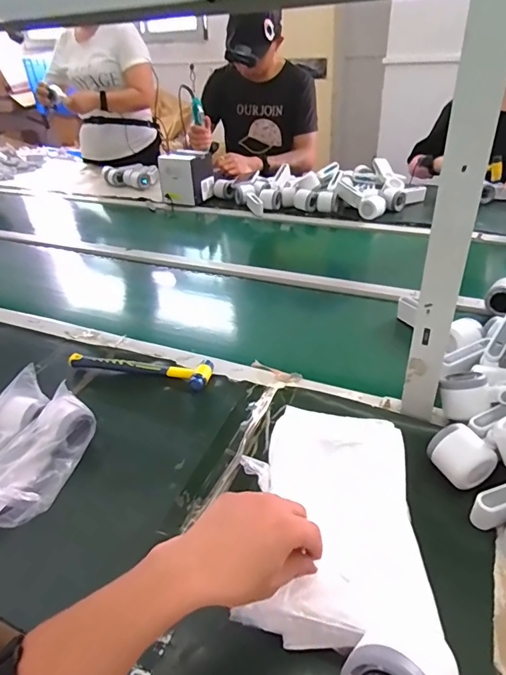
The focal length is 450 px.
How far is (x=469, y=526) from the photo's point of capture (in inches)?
18.93

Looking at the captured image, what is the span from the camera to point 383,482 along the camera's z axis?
0.482m

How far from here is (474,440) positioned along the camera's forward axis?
19.85 inches

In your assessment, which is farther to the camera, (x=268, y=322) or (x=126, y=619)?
(x=268, y=322)

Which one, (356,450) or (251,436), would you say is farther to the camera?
(251,436)

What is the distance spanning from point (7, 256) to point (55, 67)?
85.6 centimetres

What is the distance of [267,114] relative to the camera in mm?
1669

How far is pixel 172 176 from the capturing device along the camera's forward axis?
55.66 inches

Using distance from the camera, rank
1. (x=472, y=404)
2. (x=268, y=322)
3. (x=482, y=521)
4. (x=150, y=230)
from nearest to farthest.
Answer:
(x=482, y=521) → (x=472, y=404) → (x=150, y=230) → (x=268, y=322)

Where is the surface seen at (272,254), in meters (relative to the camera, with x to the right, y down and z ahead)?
(0.097, -0.404, 2.183)

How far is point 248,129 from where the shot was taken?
67.26 inches

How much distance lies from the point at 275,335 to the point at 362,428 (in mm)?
1995

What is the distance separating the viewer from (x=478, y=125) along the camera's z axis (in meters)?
0.403

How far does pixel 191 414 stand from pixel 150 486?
0.408 feet

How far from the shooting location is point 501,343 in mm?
638

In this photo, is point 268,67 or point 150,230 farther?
point 150,230

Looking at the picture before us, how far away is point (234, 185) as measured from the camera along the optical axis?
141.5 centimetres

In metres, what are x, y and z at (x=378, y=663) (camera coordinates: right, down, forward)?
(0.074, 0.190, 0.260)

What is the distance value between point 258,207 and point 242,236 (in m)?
0.599

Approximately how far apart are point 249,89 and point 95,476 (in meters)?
1.533

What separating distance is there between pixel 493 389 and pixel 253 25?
4.319 feet

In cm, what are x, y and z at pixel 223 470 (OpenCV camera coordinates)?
(-3.7, 16.8, 56.6)

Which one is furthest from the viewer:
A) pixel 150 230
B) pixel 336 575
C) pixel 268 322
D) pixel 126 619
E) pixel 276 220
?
pixel 268 322
